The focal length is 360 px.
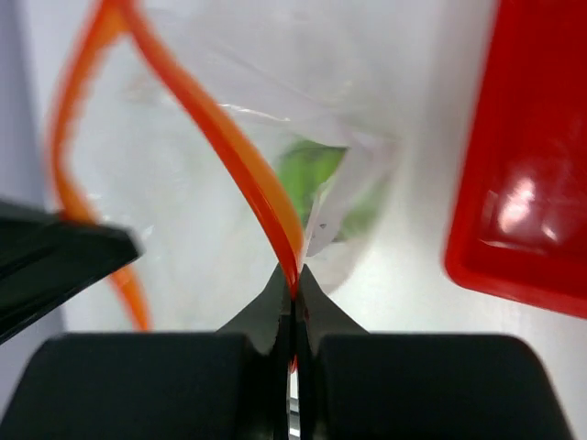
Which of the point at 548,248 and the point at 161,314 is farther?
the point at 161,314

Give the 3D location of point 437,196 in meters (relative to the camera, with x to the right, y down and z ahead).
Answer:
(0.128, -0.025, 0.327)

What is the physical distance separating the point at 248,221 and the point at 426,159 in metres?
0.212

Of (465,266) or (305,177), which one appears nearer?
(465,266)

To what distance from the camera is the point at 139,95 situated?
1.593 feet

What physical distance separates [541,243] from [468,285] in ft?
0.301

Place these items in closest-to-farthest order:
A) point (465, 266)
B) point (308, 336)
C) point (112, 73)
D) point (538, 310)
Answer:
point (308, 336) → point (465, 266) → point (538, 310) → point (112, 73)

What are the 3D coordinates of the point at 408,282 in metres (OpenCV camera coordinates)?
(0.109, 0.057, 0.350)

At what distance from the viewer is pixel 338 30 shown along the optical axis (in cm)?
35.1

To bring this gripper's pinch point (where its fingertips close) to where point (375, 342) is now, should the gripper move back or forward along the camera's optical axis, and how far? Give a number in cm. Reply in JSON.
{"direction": "back", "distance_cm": 11.5}

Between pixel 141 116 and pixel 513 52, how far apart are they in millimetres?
440

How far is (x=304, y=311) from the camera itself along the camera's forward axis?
93mm

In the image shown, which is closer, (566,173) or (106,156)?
(566,173)

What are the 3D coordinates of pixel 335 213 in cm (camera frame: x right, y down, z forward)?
(3.9, -1.1, 36.9)

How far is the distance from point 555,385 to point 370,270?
18.2 centimetres

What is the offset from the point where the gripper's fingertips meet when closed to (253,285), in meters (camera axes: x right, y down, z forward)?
(-0.051, 0.056, 0.289)

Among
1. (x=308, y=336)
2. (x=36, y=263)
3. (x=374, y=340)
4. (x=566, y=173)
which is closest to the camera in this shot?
(x=374, y=340)

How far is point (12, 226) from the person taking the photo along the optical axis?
144 millimetres

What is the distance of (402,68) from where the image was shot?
328mm

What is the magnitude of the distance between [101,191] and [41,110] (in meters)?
0.223

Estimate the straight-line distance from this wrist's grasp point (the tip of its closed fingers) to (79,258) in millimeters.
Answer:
99

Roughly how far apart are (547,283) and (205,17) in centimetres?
43.9

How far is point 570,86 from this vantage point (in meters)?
0.268

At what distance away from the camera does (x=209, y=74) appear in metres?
0.422

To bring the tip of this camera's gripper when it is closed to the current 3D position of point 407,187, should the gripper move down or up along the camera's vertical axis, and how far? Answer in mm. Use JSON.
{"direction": "up", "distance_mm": 54}

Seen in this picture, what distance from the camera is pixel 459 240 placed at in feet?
0.826

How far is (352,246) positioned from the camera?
36.9cm
